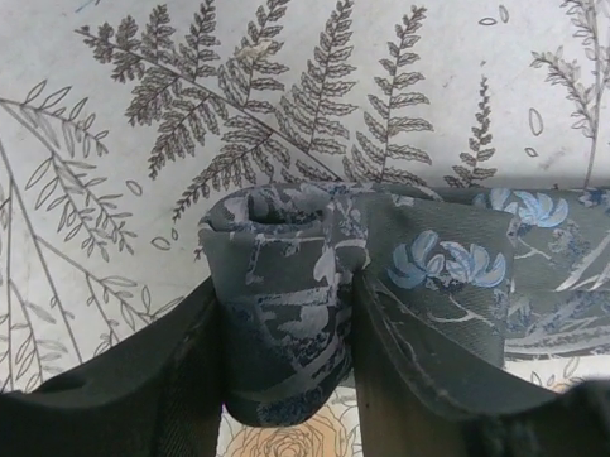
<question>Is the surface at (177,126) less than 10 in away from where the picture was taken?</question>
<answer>yep</answer>
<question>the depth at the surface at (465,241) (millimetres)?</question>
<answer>149 mm</answer>
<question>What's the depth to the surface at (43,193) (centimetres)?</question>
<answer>13.9 cm</answer>
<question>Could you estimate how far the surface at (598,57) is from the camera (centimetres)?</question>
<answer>16.4 cm</answer>
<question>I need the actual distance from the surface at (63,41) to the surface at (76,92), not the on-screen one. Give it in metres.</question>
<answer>0.013 m</answer>
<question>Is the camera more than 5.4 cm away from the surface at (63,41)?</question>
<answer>yep</answer>
